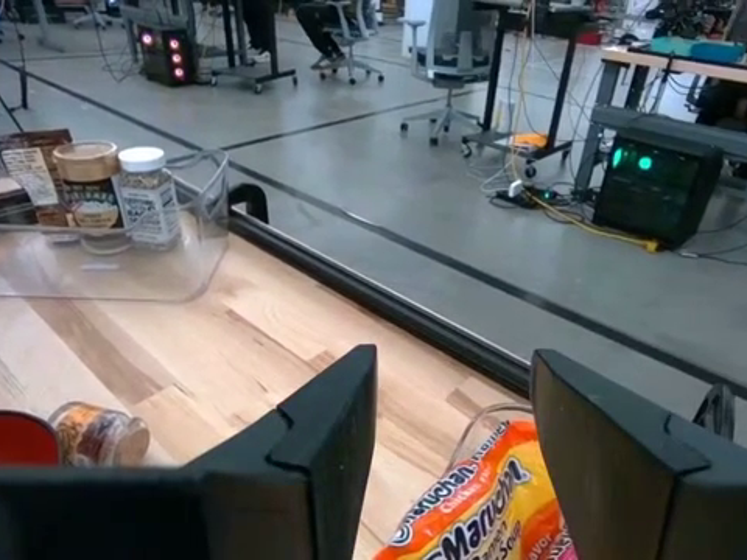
1. From the wrist camera view, how far is the ramen packet seen at column 480, row 506 from the fingertips? Answer in a sentence.
The Euclidean distance from the gripper fingertips to the ramen packet seen at column 480, row 506 is 153 mm.
